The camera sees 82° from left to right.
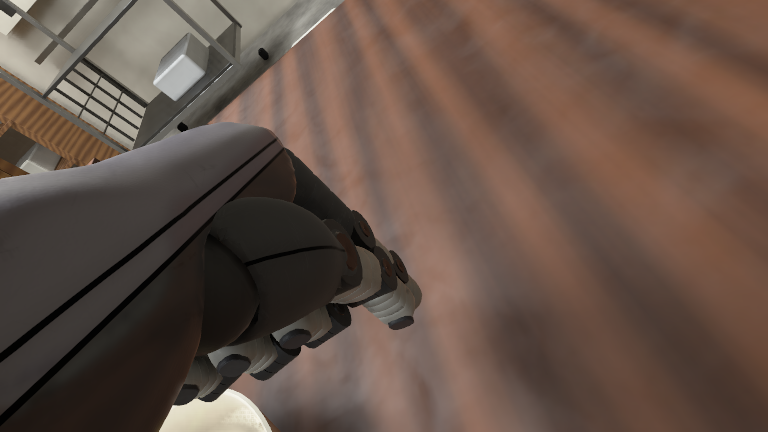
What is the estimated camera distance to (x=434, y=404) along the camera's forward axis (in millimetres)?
199

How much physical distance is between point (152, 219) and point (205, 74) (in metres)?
3.100

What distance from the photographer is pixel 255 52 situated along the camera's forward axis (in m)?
3.562

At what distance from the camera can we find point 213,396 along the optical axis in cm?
13.8

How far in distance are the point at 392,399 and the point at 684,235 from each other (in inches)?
5.72

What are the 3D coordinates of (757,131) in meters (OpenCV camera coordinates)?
(0.151, -0.034, 0.179)

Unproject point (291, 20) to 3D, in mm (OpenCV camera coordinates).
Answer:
(-723, -1529, 3445)

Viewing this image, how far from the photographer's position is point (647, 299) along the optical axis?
17.0 cm

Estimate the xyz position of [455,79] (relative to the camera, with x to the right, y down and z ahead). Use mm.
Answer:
(52, -99, 318)

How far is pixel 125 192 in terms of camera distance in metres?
0.064

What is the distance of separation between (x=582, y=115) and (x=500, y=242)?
82 millimetres

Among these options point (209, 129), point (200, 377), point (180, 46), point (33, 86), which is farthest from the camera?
point (33, 86)

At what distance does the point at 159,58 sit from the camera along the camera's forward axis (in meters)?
3.663

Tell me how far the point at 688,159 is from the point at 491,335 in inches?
4.48

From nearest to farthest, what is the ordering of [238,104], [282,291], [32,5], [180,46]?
[282,291] < [238,104] < [180,46] < [32,5]

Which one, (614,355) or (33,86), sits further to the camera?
(33,86)

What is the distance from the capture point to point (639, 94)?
0.220 metres

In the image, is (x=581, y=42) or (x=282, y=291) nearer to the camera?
(x=282, y=291)

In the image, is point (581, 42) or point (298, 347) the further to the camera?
point (581, 42)

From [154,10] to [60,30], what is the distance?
71.5 cm

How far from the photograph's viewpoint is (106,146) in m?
3.790

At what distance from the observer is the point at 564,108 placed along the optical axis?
244 millimetres

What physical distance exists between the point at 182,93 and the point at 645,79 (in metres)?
3.082
